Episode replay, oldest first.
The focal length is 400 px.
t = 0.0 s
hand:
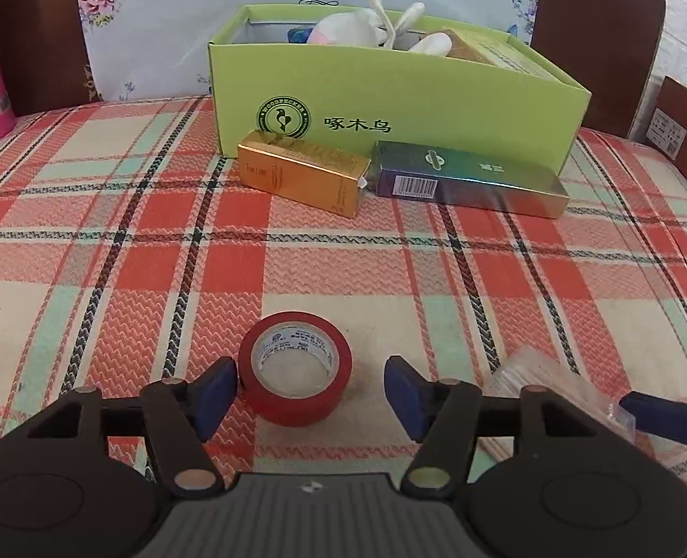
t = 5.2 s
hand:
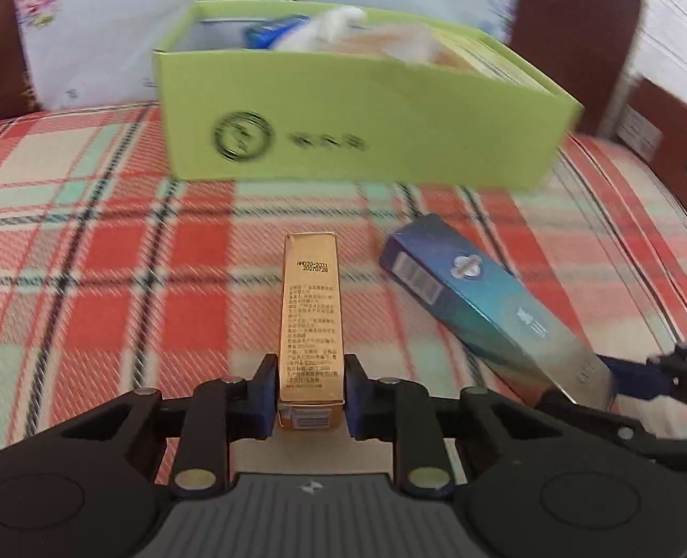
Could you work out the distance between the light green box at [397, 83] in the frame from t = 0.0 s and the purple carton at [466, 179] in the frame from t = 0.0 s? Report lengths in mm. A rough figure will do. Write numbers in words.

seventy-six millimetres

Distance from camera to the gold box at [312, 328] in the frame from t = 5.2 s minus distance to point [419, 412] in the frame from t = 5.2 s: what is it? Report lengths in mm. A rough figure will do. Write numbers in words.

fifty-two millimetres

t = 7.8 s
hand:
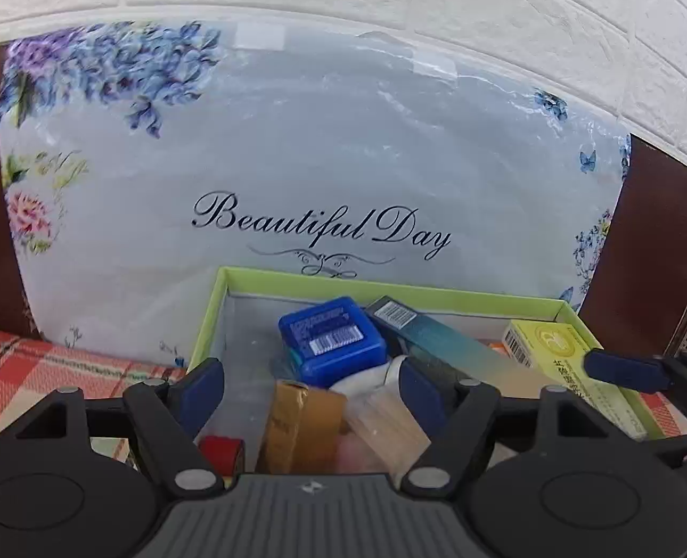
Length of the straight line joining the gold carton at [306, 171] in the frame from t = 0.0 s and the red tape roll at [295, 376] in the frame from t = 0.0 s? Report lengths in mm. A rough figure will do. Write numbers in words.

one hundred twenty-four millimetres

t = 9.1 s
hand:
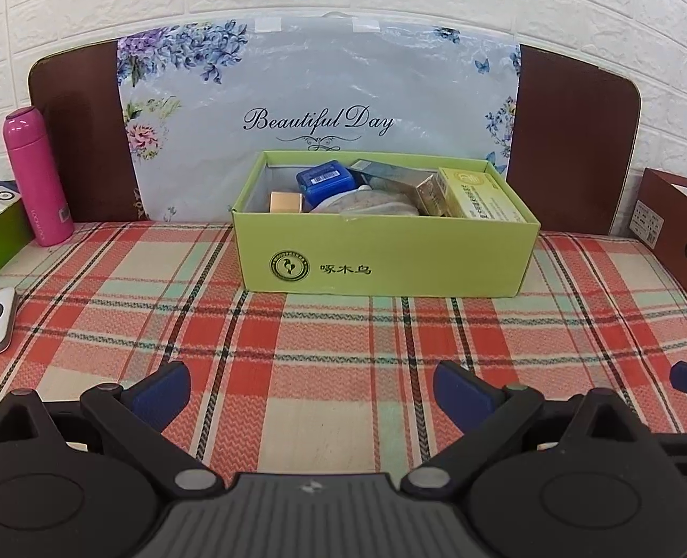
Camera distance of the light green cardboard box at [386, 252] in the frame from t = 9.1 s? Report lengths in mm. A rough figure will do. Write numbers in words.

three hundred forty-two millimetres

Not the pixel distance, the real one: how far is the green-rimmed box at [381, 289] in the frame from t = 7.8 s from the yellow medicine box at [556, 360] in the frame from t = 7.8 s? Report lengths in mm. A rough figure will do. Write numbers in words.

one hundred thirty-two millimetres

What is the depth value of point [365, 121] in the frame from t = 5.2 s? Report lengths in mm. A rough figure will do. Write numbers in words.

two hundred eighteen millimetres

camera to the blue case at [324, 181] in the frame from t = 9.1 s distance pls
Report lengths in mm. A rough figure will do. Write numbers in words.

four hundred five millimetres

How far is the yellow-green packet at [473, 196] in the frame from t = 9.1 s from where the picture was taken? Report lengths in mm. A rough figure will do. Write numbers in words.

three hundred seventy-four millimetres

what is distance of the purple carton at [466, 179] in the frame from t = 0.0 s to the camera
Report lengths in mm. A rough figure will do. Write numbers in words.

two hundred forty-five millimetres

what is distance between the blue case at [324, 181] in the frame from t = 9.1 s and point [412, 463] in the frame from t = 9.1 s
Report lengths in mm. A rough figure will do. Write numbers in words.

two hundred eighty-five millimetres

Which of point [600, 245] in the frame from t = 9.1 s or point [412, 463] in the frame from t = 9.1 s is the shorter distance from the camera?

point [412, 463] in the frame from t = 9.1 s

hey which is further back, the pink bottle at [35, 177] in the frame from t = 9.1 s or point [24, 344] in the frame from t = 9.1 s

the pink bottle at [35, 177] in the frame from t = 9.1 s

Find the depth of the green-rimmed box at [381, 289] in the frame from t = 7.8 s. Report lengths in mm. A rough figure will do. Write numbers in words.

two hundred seventy-three millimetres

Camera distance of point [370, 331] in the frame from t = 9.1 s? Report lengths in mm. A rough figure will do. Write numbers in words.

three hundred thirty-nine millimetres

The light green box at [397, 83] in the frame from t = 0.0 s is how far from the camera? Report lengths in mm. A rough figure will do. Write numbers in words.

two hundred twenty-nine millimetres

